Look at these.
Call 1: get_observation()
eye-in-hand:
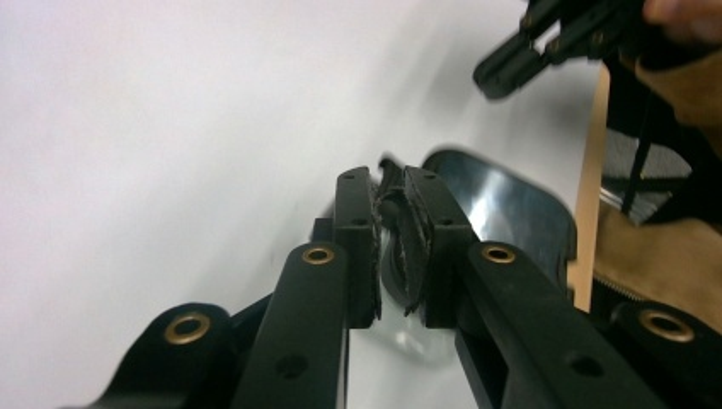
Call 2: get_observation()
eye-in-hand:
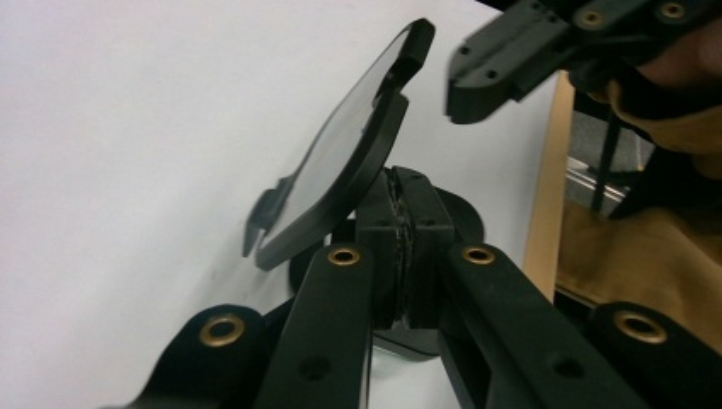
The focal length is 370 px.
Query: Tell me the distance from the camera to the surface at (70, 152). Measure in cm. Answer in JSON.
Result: {"value_cm": 23.1}
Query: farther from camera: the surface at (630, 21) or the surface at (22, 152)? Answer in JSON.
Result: {"value": "surface at (22, 152)"}
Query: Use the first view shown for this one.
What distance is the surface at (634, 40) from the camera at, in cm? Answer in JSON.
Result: {"value_cm": 21.6}
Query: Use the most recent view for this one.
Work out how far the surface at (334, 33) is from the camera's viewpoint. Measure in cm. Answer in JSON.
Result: {"value_cm": 34.5}
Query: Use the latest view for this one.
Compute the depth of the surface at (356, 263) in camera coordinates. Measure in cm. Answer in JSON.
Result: {"value_cm": 7.6}
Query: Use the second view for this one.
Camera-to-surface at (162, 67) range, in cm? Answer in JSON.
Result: {"value_cm": 28.1}
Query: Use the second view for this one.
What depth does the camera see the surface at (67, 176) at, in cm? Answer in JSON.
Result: {"value_cm": 22.3}
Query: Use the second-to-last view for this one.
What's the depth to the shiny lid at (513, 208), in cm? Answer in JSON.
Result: {"value_cm": 15.6}
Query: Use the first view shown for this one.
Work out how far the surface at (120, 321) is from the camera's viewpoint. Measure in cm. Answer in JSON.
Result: {"value_cm": 17.5}
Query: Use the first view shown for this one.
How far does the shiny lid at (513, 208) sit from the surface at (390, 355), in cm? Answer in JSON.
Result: {"value_cm": 10.2}
